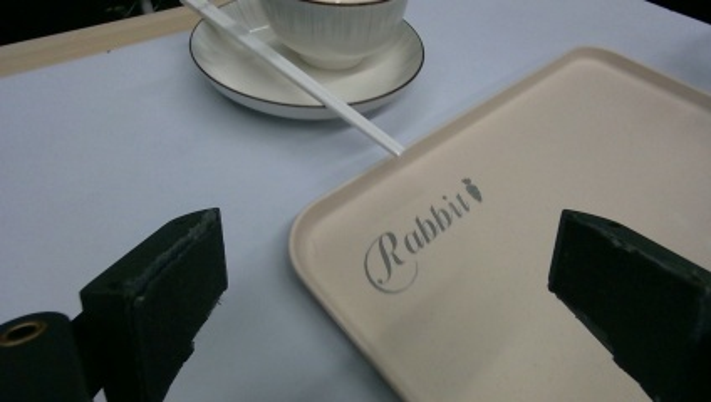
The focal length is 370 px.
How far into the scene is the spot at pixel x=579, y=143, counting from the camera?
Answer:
around 28.1 cm
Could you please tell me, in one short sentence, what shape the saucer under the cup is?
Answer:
The saucer is round.
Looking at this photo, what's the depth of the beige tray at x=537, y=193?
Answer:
around 24.4 cm
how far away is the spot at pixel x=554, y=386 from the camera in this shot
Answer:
around 16.8 cm
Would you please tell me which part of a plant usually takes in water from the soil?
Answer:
The roots
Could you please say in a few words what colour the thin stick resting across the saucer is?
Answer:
White
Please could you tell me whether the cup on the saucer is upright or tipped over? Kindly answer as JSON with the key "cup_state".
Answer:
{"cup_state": "upright"}
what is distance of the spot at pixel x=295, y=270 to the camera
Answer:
around 18.5 cm
